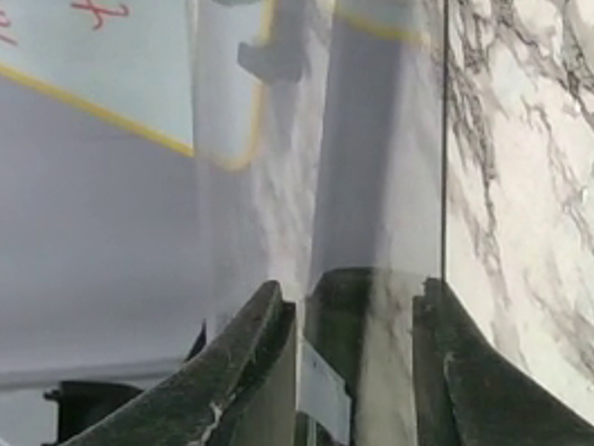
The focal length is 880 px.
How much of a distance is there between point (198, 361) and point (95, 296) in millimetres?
793

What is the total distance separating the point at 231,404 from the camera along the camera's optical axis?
93 millimetres

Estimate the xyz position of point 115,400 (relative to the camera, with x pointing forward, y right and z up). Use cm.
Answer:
(57.7, -11.3, -11.1)

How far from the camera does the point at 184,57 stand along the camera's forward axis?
21.46 inches

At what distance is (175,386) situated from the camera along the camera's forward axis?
0.326 ft

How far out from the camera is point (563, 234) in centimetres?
23.3

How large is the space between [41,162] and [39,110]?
0.171 feet

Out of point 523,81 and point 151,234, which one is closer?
point 523,81

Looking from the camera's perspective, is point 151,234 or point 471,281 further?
point 151,234

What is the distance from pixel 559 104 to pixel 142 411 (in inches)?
6.79

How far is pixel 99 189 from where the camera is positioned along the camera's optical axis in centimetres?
79.3

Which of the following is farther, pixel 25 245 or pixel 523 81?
pixel 25 245

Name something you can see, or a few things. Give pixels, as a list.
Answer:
- pane (317,86)

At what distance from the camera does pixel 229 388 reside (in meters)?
0.097

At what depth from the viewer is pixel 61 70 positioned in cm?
59.9

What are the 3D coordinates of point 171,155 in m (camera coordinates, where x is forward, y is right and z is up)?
(0.782, -0.107, 0.059)

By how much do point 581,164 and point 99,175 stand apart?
60.9cm

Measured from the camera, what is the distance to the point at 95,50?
575 mm
